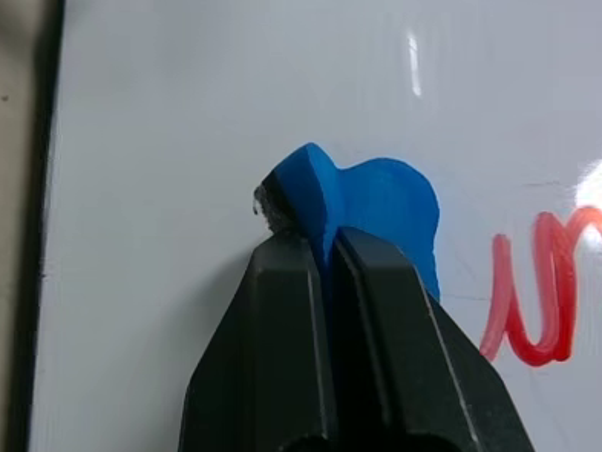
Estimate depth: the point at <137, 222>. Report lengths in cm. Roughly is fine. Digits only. 12
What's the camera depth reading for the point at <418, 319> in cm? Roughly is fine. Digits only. 7
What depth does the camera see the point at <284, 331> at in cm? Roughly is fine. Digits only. 7
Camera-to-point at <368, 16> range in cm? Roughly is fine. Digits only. 13
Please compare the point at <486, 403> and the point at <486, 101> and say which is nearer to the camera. point at <486, 403>
